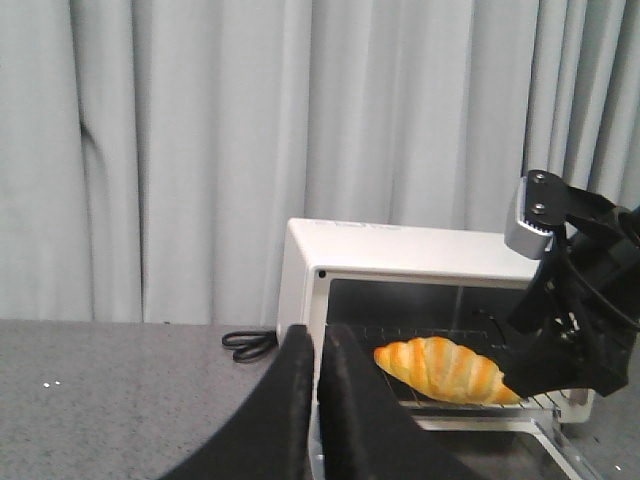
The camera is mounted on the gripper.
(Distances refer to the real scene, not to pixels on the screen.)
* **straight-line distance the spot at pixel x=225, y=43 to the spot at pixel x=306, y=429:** 713 millimeters
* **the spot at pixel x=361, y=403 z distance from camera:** 78 millimeters
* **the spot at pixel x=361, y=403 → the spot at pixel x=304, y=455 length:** 16 millimeters
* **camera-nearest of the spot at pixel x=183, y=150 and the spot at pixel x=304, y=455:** the spot at pixel x=304, y=455
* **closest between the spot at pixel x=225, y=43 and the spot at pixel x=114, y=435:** the spot at pixel x=114, y=435
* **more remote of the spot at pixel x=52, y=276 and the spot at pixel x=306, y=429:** the spot at pixel x=52, y=276
